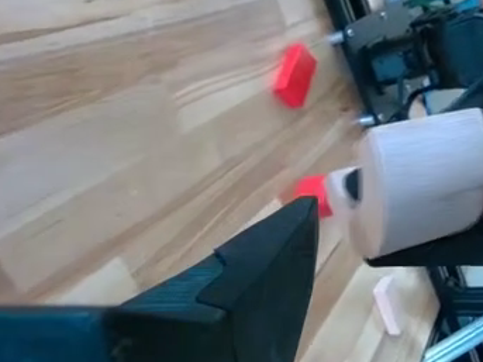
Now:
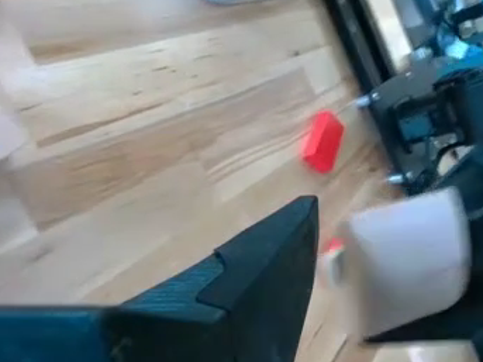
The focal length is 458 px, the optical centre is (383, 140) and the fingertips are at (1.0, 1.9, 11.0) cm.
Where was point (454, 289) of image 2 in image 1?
[474, 211]
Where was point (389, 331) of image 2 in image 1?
[396, 252]
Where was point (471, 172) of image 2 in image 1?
out of view
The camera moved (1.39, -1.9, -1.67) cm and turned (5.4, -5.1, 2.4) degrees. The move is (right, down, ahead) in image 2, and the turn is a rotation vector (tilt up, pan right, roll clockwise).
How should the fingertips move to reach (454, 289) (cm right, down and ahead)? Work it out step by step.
Match in image 1: (474, 211)
Lens distortion: small
Corrected for the turn = (474, 211) rotated by (-5.4, 5.1, -2.4) degrees = (523, 253)
Shift in x = 523 - 454 = 69 px
Pixels from centre = 523 - 383 = 140 px
Depth = (focal length * move right - pixels from centre * move ahead) / shift = (458 * 1.39 - 140 * (-1.67)) / 69 = (636.62 - (-233.8)) / 69 = 870.42 / 69 = 12.6 cm
Right of the camera = (x - centre x) * depth / focal length = (454 - 383) * 12.6 / 458 = 2.0 cm
Down from the camera = (y - centre y) * depth / focal length = (289 - 140) * 12.6 / 458 = 4.1 cm
Offset = (right, down, depth) - fingertips = (2.0, 4.1, 12.6) - (1.0, 1.9, 11.0) = (1.0, 2.2, 1.6) cm
Between the fingers? no
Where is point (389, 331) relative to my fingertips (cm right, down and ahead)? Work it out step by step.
Match in image 1: (396, 252)
Lens distortion: small
Corrected for the turn = (396, 252) rotated by (-5.4, 5.1, -2.4) degrees = (444, 298)
Shift in x = 444 - 389 = 55 px
Pixels from centre = 444 - 383 = 61 px
Depth = (focal length * move right - pixels from centre * move ahead) / shift = (458 * 1.39 - 61 * (-1.67)) / 55 = (636.62 - (-101.87)) / 55 = 738.49 / 55 = 13.4 cm
Right of the camera = (x - centre x) * depth / focal length = (389 - 383) * 13.4 / 458 = 0.2 cm
Down from the camera = (y - centre y) * depth / focal length = (331 - 140) * 13.4 / 458 = 5.6 cm
Offset = (right, down, depth) - fingertips = (0.2, 5.6, 13.4) - (1.0, 1.9, 11.0) = (-0.8, 3.7, 2.4) cm
Between the fingers? no
